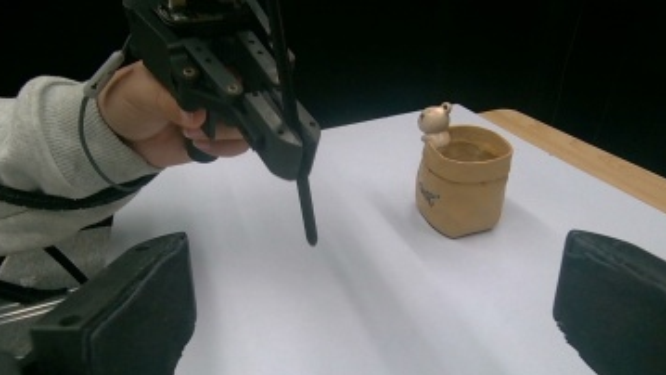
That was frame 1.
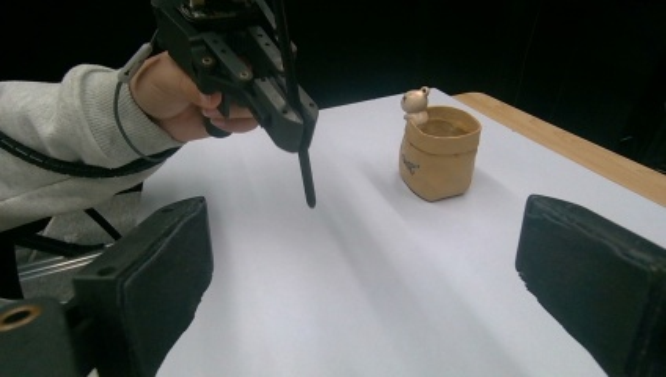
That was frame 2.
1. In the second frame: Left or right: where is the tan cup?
right
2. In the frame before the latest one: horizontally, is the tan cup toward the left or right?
right
